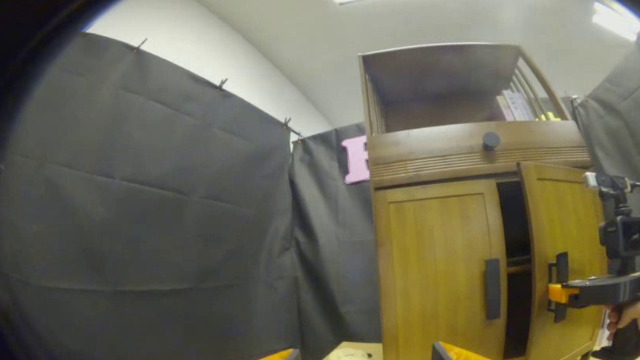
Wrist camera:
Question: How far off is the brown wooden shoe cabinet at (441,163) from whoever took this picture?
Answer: about 19.2 inches

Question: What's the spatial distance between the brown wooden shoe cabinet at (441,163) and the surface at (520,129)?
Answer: about 8.4 inches

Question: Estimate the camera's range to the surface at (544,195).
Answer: about 13.5 inches

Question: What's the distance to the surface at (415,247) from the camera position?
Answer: about 17.8 inches

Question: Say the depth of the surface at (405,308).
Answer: about 16.4 inches

